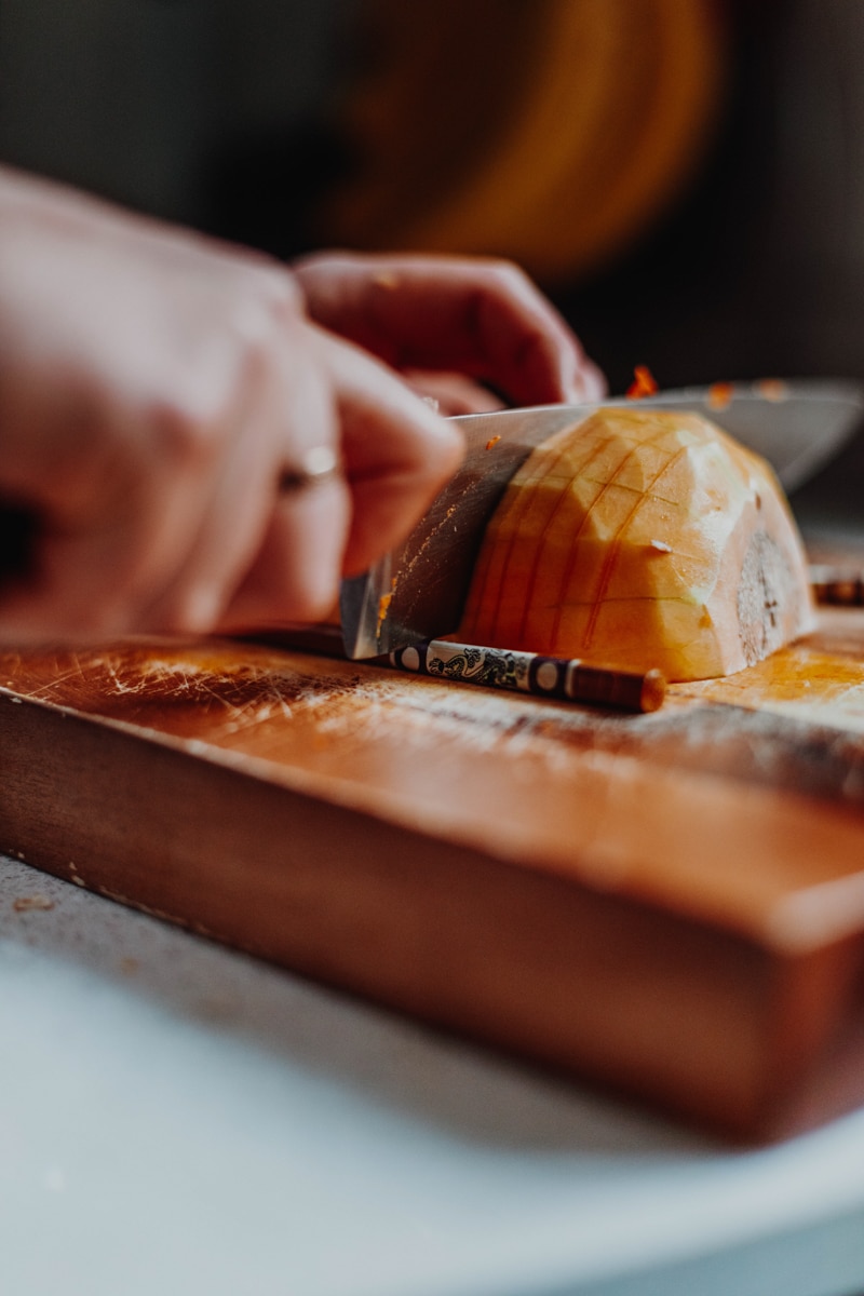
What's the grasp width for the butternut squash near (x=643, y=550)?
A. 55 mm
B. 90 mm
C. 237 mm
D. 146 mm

B. 90 mm

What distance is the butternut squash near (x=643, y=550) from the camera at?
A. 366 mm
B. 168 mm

A. 366 mm

